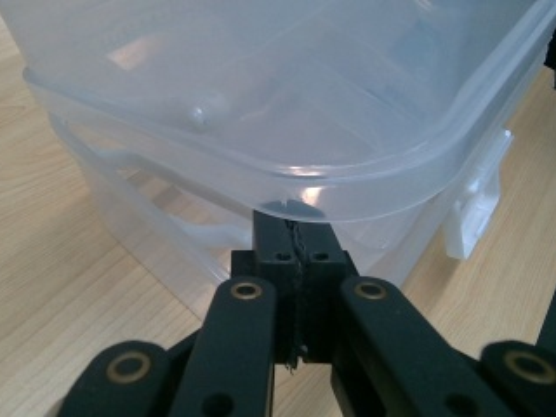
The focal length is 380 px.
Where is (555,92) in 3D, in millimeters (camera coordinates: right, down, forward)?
(310, -130, 450)

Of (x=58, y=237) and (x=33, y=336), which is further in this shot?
(x=58, y=237)

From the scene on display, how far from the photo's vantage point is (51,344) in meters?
0.207

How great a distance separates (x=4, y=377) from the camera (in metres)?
0.193

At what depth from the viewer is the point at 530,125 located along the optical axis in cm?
41.0

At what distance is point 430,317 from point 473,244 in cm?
6.5

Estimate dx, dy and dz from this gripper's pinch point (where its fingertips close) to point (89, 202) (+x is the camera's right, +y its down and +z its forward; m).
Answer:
(-0.135, -0.012, 0.145)

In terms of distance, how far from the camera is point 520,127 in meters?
0.405

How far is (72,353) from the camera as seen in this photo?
207 millimetres

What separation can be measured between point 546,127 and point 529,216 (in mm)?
129

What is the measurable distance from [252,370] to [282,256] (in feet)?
0.111

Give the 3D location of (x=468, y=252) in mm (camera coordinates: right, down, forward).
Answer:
(113, 27, 236)

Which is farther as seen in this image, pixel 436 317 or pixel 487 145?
pixel 436 317

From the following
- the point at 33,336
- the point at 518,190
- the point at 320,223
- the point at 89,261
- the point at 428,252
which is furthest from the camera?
the point at 518,190

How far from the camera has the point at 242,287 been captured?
0.076 metres

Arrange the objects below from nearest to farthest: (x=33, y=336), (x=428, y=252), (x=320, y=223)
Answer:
(x=320, y=223) → (x=33, y=336) → (x=428, y=252)

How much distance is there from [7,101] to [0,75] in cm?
3.3

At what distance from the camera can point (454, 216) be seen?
0.719ft

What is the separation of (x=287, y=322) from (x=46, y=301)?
0.200 m

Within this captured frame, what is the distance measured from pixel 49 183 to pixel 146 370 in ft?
0.841

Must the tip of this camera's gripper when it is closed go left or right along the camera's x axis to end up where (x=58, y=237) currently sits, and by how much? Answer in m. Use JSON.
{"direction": "left", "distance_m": 0.147}

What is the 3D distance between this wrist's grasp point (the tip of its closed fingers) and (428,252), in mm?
220

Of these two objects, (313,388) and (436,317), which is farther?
(436,317)

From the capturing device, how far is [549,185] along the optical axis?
0.367 metres

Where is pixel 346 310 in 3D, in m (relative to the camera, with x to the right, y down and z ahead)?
(0.013, 0.019, 0.071)

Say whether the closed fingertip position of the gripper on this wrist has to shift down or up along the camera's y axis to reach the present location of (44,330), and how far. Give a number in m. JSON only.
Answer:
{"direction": "down", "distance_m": 0.065}

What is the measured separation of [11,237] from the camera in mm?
234
